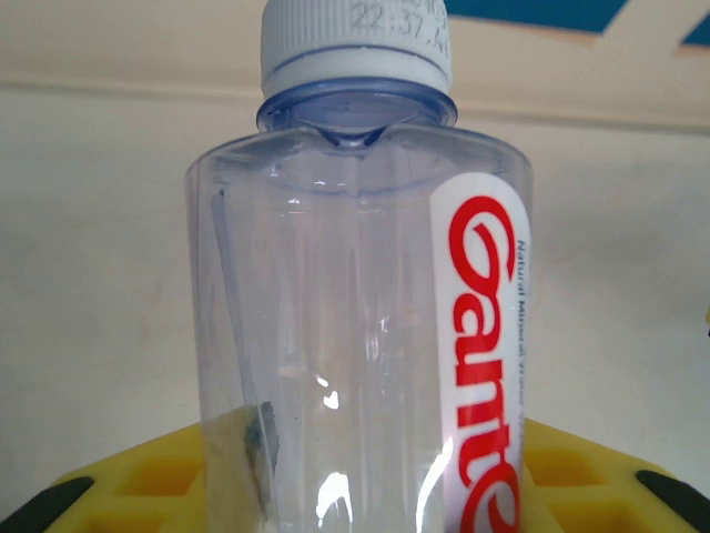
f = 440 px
* **point (551,70) distance to camera:** 61.0 cm
* **point (29,257) depth:** 41.7 cm
* **point (234,32) depth from viewpoint:** 49.7 cm
